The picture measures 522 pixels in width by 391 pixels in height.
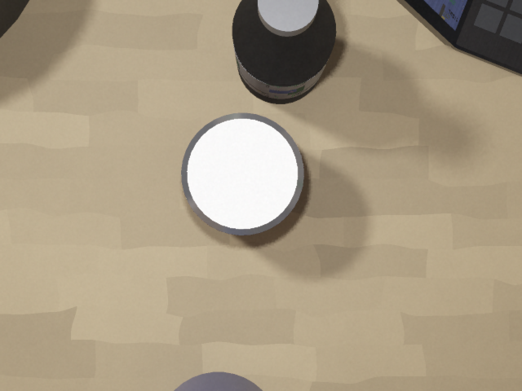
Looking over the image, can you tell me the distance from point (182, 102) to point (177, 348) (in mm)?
171

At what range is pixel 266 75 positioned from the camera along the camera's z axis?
64.3 cm

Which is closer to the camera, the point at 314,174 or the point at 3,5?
the point at 3,5

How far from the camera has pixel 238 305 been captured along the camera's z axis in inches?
30.87

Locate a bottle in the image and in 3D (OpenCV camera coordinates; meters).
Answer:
[282, 46], at (0.012, -0.080, 0.604)

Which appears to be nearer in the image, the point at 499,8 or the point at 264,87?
the point at 264,87

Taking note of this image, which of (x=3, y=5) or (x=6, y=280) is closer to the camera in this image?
(x=3, y=5)

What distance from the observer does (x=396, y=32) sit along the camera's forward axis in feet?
2.578

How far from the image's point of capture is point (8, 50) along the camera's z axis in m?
0.786

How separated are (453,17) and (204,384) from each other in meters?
0.295

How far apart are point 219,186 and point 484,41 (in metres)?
0.227

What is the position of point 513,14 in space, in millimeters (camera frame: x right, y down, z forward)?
(173, -125, 774)

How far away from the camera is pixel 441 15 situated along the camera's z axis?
2.432 feet

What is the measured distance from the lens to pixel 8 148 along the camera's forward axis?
0.785 metres

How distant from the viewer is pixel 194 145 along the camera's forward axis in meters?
0.675

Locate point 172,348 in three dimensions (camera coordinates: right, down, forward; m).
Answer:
(-0.061, 0.106, 0.784)

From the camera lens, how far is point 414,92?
785 millimetres

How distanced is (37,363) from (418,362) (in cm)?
26.5
